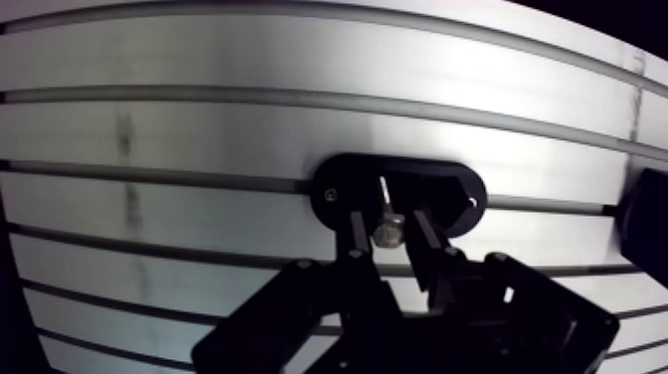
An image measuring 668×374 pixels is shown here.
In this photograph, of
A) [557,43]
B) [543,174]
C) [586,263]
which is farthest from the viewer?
[586,263]

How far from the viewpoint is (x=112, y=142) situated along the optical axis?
0.208 m

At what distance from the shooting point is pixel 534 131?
0.214 m

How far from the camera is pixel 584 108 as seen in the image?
0.203 meters

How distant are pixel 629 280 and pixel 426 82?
25.7 centimetres

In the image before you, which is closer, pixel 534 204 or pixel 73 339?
pixel 534 204

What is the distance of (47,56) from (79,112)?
0.156 feet

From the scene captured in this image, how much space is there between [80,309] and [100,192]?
0.351ft

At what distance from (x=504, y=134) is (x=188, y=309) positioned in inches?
9.22

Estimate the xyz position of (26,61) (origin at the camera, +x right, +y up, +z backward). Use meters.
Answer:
(-0.197, 0.087, -0.189)

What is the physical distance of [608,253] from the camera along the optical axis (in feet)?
0.773

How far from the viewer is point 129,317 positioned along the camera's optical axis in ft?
0.806

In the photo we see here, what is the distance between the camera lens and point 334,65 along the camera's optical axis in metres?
0.197

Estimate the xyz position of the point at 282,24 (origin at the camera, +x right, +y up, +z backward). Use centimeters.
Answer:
(-2.0, 8.9, -19.0)

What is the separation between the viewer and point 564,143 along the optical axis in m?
0.210

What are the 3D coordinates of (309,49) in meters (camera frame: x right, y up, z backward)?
(-0.005, 0.076, -0.195)

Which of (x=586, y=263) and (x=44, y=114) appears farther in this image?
(x=586, y=263)

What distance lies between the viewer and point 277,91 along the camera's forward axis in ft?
0.677

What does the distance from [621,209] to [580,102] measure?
0.308 feet

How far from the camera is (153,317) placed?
245mm

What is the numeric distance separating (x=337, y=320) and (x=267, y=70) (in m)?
0.164

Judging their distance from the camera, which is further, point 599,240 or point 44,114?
point 599,240

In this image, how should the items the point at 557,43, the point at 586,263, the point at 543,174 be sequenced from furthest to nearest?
the point at 586,263 > the point at 543,174 > the point at 557,43
